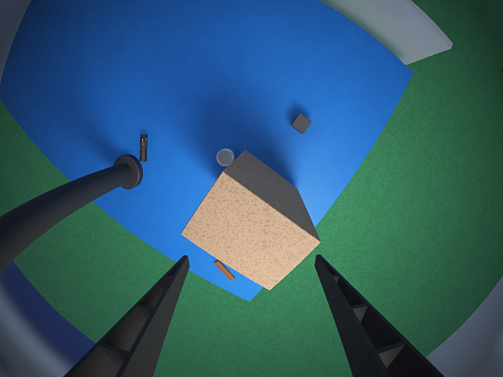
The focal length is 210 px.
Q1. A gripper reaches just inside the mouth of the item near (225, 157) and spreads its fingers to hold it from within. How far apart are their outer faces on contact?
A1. 3.2 cm

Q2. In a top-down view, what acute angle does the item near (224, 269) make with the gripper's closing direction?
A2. 55°

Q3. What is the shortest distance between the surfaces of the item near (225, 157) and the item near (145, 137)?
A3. 17.9 cm

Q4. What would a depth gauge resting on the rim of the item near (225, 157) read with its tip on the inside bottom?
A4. 1.5 cm

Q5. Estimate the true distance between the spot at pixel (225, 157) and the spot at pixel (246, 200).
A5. 24.1 cm

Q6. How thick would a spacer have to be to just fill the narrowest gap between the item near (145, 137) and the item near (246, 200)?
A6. 19.2 cm

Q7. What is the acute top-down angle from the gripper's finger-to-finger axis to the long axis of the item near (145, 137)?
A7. 83°

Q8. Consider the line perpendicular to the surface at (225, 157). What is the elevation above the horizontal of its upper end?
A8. 89°

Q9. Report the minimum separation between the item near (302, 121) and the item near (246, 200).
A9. 9.9 cm

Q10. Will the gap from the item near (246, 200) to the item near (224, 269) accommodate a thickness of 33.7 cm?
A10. no

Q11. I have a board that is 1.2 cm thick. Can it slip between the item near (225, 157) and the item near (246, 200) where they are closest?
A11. no

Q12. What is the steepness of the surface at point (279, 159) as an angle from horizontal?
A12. 0°

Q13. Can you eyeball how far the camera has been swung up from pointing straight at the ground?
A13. 17°

